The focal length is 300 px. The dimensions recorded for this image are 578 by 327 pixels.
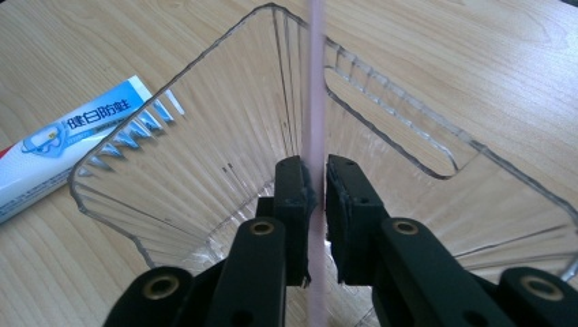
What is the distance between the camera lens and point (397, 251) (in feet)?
0.205

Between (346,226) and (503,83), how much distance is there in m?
0.212

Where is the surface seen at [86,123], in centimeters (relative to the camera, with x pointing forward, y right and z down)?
(21.0, -14.4, -2.8)

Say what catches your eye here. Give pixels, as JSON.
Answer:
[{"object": "clear ribbed holder", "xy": [205, 169]}, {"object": "pink toothbrush handle", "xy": [315, 87]}]

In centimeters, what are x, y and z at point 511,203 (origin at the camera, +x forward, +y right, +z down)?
(17.8, 13.5, 2.5)

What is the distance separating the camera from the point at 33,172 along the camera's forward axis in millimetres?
194

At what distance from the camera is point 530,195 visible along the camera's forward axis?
0.587 ft

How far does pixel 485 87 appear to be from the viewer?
214 millimetres

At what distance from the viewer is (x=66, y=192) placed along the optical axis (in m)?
0.212

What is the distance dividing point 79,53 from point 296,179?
0.948 ft

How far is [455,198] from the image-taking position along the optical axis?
183mm

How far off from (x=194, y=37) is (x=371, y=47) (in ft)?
0.511

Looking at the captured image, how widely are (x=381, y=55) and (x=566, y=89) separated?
0.130 m

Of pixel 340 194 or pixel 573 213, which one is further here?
pixel 573 213

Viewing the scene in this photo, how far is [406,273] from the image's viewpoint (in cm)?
5.7

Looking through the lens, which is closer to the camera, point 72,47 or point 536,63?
point 536,63

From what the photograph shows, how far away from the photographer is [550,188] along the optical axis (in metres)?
0.180

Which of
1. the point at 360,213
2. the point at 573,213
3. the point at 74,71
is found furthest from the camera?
the point at 74,71
